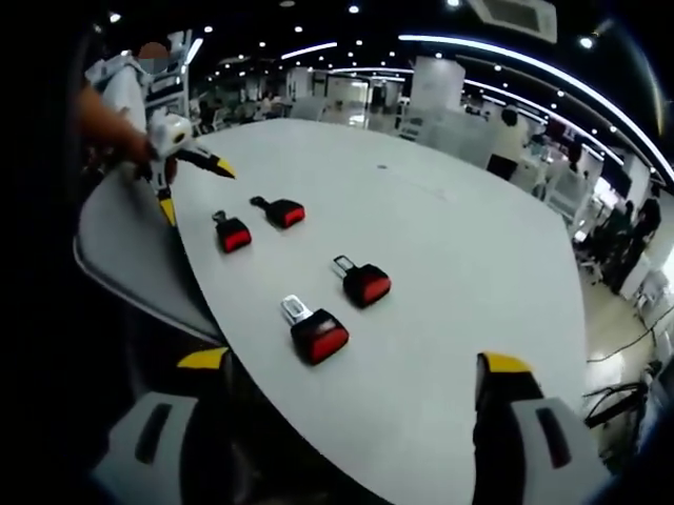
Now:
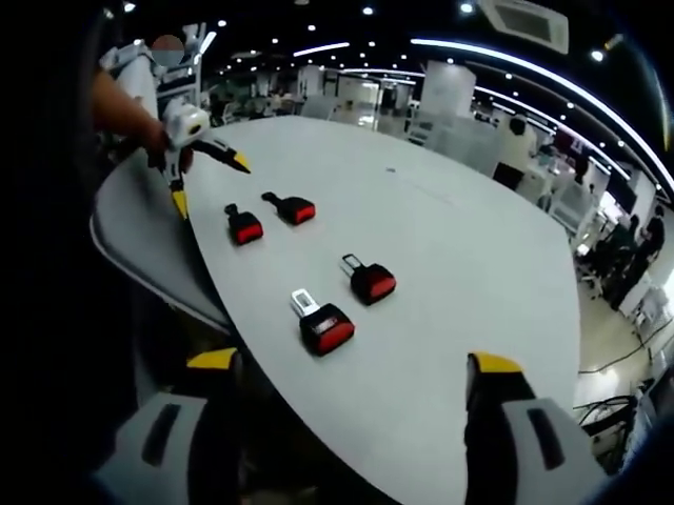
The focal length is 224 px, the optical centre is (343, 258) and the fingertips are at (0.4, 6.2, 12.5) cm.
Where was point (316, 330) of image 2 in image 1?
[308, 337]
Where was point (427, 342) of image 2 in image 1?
[425, 344]
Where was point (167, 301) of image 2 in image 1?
[155, 316]
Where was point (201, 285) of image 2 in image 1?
[190, 297]
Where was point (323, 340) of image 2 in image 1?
[317, 348]
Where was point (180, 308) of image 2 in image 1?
[168, 323]
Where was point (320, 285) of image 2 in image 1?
[311, 290]
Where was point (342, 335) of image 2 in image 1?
[336, 341]
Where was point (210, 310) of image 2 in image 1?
[198, 322]
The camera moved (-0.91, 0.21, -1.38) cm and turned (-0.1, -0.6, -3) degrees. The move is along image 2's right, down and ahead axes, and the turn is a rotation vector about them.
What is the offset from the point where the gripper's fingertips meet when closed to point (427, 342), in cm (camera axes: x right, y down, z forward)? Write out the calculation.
Match in image 1: (425, 344)
Lens distortion: small
Corrected for the turn = (425, 344) rotated by (0.1, 0.6, 3) degrees = (423, 348)
Disparity in y = 348 - 342 = 6 px, too small to triangulate
Depth by eye ~ 25.3 cm
Right of the camera ~ 10.5 cm
Down from the camera ~ 10.6 cm
From the fingertips = (right, down, depth) - fingertips = (10.5, 10.6, 25.3) - (0.4, 6.2, 12.5) = (10.1, 4.4, 12.8) cm
If I closed now, would that point be between the fingertips? no
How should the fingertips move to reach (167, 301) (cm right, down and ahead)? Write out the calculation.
Match in image 1: (155, 316)
Lens distortion: too large to triangulate
Depth by eye ~ 17.1 cm
Right of the camera ~ -17.7 cm
Down from the camera ~ 4.3 cm
From the fingertips = (right, down, depth) - fingertips = (-17.7, 4.3, 17.1) - (0.4, 6.2, 12.5) = (-18.1, -1.9, 4.6) cm
If I closed now, would that point be between the fingertips? no
